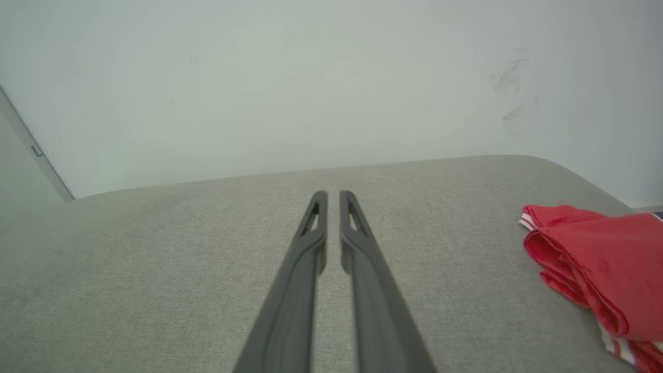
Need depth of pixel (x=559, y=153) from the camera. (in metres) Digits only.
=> 0.613
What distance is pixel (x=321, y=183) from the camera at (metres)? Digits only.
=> 0.444
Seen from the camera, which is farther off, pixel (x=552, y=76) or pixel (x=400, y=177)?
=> pixel (x=552, y=76)
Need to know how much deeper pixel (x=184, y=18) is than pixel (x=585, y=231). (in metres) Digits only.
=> 0.349
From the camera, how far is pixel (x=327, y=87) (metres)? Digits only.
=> 0.609
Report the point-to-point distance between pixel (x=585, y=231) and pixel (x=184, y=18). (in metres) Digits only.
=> 0.799
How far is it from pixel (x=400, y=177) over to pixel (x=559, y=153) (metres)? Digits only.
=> 0.498
